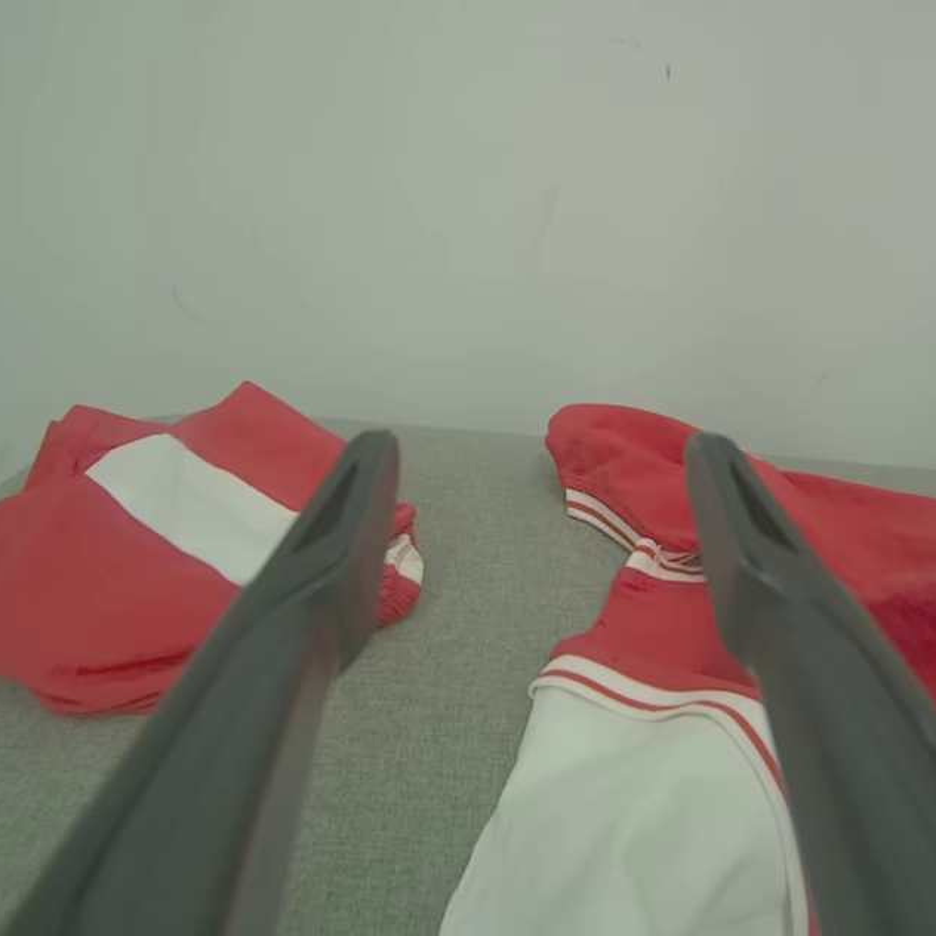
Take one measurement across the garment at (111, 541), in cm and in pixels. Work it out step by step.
Real size: about 13.5 cm
Edge pixels: (7, 677), (216, 405)
Apparent size = sqrt((216 - 7)^2 + (677 - 405)^2) = 343 px
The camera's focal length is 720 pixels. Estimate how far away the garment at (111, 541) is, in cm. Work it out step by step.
Depth = focal length * real size / apparent size = 720 * 13.5 / 343 = 28.3 cm
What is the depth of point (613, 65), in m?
0.568
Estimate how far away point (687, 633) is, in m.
0.294
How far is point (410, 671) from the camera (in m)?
0.285
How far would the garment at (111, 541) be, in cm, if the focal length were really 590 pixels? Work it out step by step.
Depth = focal length * real size / apparent size = 590 * 13.5 / 343 = 23.2 cm
